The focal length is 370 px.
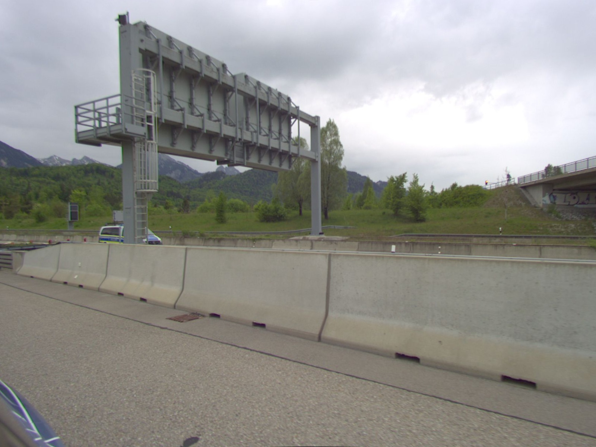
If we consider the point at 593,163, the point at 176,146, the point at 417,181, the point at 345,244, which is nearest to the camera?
the point at 176,146

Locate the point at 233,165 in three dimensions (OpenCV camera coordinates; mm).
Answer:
(-3432, -3043, 20117)

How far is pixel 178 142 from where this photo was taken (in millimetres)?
17084

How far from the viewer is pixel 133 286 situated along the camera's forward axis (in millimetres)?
8498

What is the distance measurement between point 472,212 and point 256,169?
139 feet

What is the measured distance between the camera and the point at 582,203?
51.3m

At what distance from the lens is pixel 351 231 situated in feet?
151

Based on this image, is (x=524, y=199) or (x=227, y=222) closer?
(x=524, y=199)

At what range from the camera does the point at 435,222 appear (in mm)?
53136

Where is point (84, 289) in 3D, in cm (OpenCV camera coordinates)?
(-556, 169, 999)

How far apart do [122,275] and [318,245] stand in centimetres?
1820

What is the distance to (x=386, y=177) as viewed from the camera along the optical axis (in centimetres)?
6626

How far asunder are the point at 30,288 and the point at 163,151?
26.9ft

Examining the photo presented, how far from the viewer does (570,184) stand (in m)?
48.5

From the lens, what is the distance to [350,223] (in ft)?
178

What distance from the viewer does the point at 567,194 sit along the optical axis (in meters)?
52.2

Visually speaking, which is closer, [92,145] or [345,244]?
[92,145]

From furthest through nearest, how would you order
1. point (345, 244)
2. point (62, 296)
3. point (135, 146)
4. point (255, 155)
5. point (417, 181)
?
point (417, 181), point (345, 244), point (255, 155), point (135, 146), point (62, 296)

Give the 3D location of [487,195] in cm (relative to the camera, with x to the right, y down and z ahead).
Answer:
(3231, -459, 6186)

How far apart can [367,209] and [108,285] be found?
60.5m

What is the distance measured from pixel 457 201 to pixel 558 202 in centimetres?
1406

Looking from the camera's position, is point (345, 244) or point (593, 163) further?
point (593, 163)

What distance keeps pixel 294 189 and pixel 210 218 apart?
1997cm
